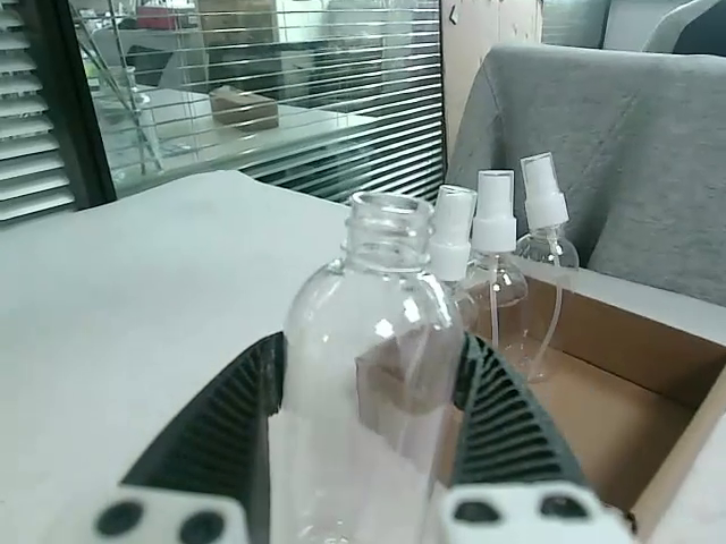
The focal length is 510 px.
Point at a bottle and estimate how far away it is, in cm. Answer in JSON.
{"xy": [374, 331], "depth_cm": 11.5}
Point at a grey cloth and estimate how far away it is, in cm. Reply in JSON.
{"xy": [631, 124], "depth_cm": 42.4}
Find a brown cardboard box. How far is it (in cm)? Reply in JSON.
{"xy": [633, 391], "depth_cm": 34.2}
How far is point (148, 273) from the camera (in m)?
0.511
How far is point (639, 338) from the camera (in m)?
0.330
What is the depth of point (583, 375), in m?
0.357
